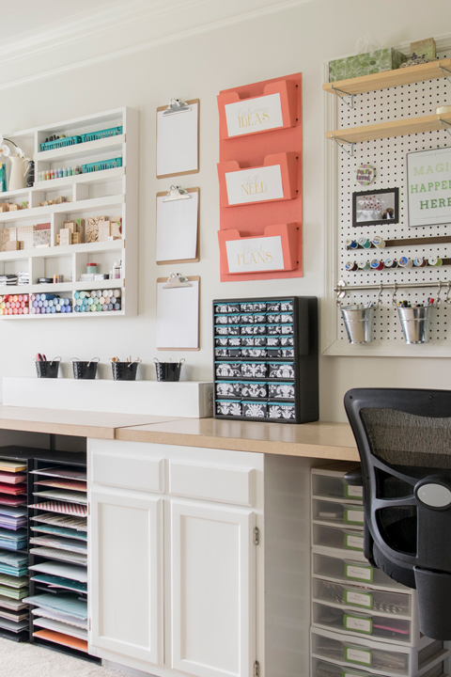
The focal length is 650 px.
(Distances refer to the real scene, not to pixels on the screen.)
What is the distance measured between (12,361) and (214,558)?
2.09 metres

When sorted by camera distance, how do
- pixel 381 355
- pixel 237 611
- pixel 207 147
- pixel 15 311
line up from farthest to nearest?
pixel 15 311 → pixel 207 147 → pixel 381 355 → pixel 237 611

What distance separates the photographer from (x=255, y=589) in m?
2.16

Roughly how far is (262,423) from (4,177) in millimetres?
2244

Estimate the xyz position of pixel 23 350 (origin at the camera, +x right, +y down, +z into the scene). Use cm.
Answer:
(-117, 7, 379)

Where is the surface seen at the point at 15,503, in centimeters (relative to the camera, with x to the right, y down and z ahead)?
(-93, 73, 289)

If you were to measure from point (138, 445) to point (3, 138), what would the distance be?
7.42 feet

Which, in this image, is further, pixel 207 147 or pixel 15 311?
pixel 15 311

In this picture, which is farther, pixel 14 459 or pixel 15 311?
pixel 15 311

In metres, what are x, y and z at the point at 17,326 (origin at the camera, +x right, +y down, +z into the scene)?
(-1.21, -0.07, 3.82)

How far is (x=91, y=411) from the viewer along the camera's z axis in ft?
10.5

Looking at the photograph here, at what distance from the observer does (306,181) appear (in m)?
2.83

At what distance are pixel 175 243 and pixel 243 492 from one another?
1.46 metres

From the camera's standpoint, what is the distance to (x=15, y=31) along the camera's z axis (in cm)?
358

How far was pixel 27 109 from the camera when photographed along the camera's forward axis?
380 cm

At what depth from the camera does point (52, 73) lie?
3676 millimetres

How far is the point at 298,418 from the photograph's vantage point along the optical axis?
2.61m

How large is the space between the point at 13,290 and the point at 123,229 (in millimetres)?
845

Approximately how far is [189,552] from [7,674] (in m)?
0.94

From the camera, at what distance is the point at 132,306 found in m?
3.30

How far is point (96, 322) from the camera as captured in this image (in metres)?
3.49

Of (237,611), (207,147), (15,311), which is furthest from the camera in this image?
(15,311)
